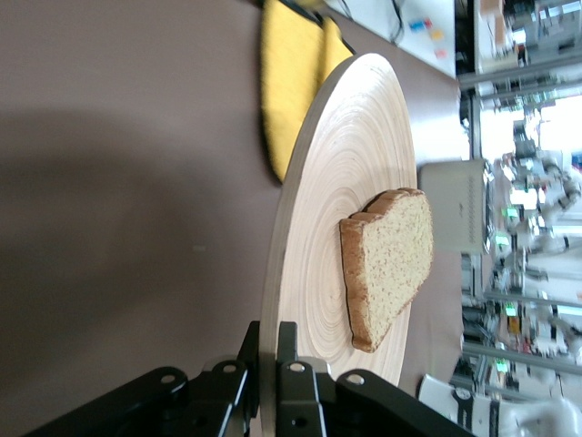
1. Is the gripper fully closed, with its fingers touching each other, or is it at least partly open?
The gripper is at least partly open, with its fingers on either side of the board's edge.
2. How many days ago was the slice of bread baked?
The photo does not show when the bread was baked, so this cannot be determined.
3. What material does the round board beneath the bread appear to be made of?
Light-coloured wood
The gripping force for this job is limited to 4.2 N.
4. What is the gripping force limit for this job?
4.2 N
5. Does the spot at 355,172 lie farther from the camera than the surface at 210,290? Write 1 for yes and 0 for no.
0
